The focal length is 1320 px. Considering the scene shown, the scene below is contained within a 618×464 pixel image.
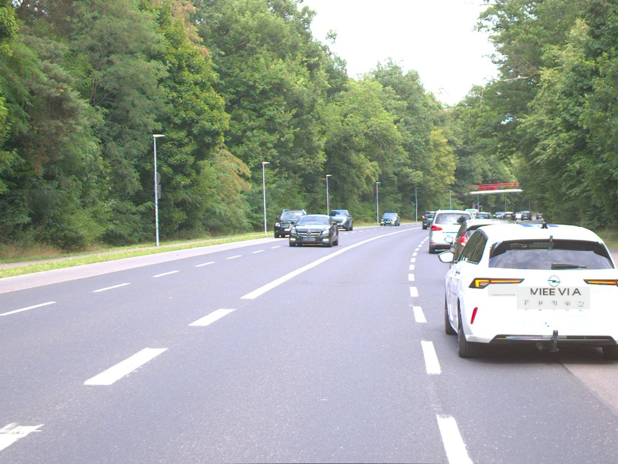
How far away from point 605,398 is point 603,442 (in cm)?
225

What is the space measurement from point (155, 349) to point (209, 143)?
5950cm

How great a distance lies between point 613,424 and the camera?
9.72m

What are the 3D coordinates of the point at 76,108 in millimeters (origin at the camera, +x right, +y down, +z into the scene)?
(-8991, -4723, 51228)

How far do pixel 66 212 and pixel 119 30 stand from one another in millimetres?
13661

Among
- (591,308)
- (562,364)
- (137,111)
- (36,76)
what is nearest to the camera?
(591,308)

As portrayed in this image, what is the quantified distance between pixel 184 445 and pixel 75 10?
146 feet

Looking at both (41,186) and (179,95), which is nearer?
(41,186)

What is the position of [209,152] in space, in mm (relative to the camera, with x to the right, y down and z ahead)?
(-5731, -4558, 76130)

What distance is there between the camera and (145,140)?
66253mm

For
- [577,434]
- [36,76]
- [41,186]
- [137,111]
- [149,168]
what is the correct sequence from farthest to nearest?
[149,168]
[137,111]
[41,186]
[36,76]
[577,434]

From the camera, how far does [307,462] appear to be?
26.8 ft

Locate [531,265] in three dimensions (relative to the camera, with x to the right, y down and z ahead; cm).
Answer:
(211, 31, 1257)

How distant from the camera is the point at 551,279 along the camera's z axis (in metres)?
12.5

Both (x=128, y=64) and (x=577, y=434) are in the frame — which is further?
(x=128, y=64)

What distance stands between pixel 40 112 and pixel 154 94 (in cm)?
1422

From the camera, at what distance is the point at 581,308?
1257 centimetres

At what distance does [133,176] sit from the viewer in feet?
238

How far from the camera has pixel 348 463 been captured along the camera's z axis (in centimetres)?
823

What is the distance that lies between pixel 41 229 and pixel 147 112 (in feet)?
47.2

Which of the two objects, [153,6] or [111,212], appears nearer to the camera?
[111,212]

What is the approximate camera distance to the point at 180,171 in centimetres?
7164

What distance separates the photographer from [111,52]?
218 feet
